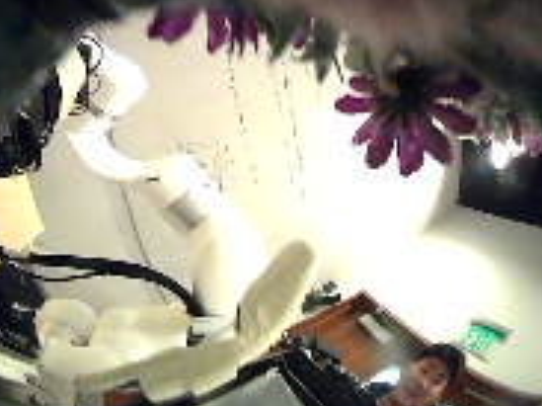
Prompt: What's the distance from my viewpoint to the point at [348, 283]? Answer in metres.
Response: Its depth is about 1.584 metres.

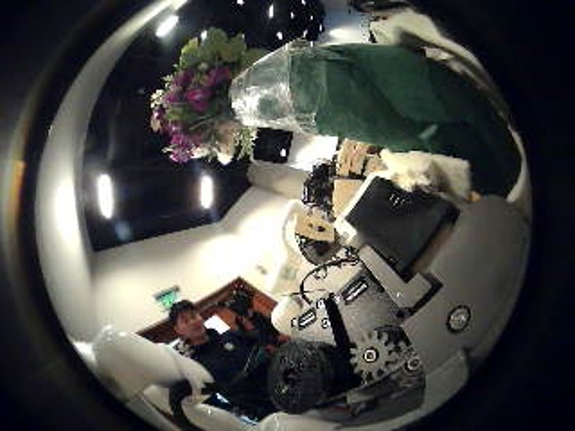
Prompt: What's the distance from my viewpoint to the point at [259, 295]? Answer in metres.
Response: Its depth is about 1.745 metres.

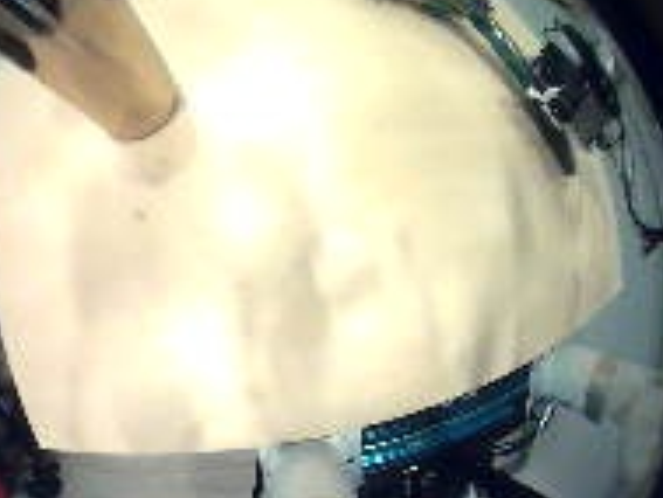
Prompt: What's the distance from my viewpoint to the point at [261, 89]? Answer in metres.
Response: Its depth is about 0.284 metres.

